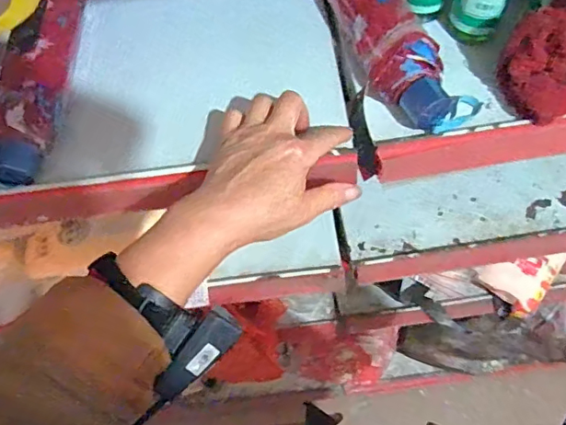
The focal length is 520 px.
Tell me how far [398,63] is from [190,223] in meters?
0.24

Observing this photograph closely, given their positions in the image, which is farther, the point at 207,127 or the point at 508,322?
the point at 508,322

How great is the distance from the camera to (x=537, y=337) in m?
0.99

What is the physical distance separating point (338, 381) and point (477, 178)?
592 millimetres

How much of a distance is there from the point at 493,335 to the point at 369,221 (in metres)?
0.47

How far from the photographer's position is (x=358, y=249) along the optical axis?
728 millimetres

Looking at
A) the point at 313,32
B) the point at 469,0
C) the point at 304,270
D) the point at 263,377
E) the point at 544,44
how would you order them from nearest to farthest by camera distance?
the point at 544,44, the point at 469,0, the point at 313,32, the point at 304,270, the point at 263,377

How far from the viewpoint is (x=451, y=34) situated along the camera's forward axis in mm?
519

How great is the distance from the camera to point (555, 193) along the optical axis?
29.47 inches

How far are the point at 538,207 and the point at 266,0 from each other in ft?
1.57

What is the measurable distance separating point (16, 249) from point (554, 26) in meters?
0.62

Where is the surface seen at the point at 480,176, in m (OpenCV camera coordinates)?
(0.300, -0.055, 0.779)

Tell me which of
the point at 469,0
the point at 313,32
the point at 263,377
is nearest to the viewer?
the point at 469,0

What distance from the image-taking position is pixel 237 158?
395 millimetres

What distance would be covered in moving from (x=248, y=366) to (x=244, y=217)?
651mm

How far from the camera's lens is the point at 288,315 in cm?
95.2

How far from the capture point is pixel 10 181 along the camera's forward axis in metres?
0.44

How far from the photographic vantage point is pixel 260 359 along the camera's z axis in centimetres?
95.2

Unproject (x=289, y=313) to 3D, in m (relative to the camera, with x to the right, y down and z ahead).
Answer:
(0.013, 0.185, 0.951)

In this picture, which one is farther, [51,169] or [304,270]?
[304,270]

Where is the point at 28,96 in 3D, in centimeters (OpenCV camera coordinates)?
(-21.8, -10.0, 45.7)

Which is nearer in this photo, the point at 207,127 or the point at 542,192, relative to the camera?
the point at 207,127

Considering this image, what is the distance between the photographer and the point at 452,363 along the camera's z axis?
43.14 inches
